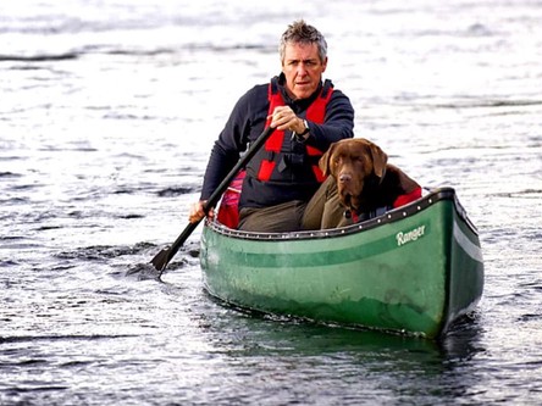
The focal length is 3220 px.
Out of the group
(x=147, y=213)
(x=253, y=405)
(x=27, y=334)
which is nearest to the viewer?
(x=253, y=405)

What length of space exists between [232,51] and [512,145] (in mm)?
24413

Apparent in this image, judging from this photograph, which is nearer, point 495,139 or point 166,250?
point 166,250

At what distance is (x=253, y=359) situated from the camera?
14539mm

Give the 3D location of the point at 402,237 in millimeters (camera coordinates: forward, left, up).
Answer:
(14017, -571, -149)

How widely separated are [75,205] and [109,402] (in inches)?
432

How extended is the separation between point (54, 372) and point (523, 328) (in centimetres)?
259

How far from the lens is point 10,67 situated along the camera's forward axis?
48.6 meters

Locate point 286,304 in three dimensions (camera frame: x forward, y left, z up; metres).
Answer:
(15.76, -0.07, -0.50)

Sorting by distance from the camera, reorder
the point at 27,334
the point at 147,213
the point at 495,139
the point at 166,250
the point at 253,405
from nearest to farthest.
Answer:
the point at 253,405 < the point at 27,334 < the point at 166,250 < the point at 147,213 < the point at 495,139

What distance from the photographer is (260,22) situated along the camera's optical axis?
69.8m

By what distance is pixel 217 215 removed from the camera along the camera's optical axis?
1729cm

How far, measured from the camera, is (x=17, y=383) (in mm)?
13627

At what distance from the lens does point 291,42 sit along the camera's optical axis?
1572 centimetres

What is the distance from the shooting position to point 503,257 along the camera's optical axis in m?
19.2

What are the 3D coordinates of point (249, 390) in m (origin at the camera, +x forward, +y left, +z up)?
(13.38, 0.09, -0.78)

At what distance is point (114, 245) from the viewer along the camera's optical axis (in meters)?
20.6

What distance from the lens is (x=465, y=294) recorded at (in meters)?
14.7

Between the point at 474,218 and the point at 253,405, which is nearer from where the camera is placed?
the point at 253,405

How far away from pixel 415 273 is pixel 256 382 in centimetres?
96

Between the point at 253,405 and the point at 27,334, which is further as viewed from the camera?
the point at 27,334

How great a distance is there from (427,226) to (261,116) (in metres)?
2.62

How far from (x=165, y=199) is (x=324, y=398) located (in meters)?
11.5
